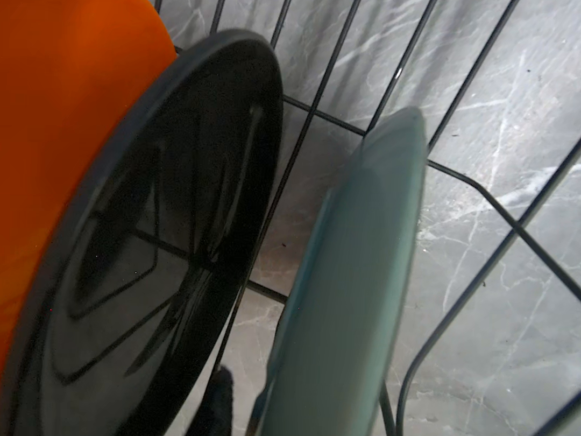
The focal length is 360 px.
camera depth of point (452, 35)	16.0 centimetres
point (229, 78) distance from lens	9.5 centimetres
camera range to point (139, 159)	7.1 centimetres
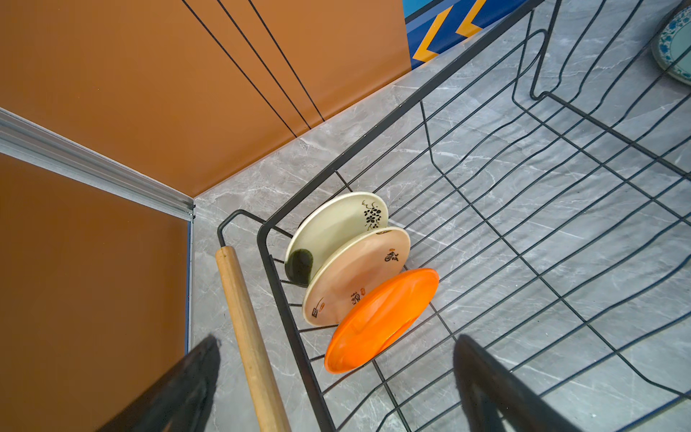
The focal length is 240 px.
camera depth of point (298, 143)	51.9 centimetres
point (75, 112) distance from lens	39.1 centimetres
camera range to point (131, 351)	42.2 centimetres
